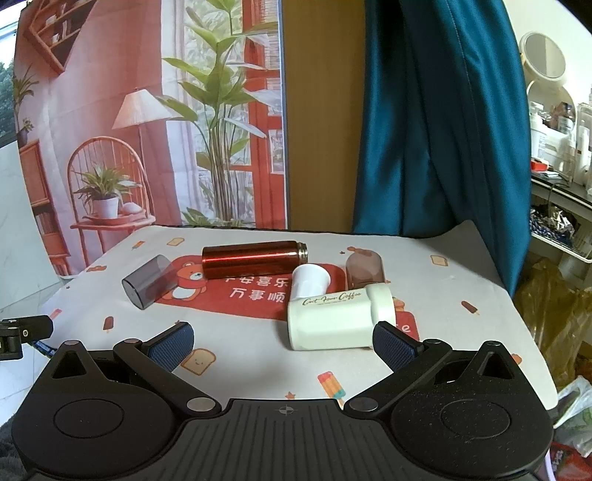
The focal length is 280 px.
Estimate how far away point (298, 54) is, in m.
0.629
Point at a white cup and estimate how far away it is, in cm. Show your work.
Location: (311, 281)
Edges: (292, 283), (330, 276)
Span in pixels = √((330 − 292)² + (283 − 276)²) = 39 px
Real span ≈ 6.5 cm
Distance = focal length × real span / span in pixels = 280 × 6.5 / 39 = 46.7 cm
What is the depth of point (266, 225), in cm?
96.3
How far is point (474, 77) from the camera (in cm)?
29.8
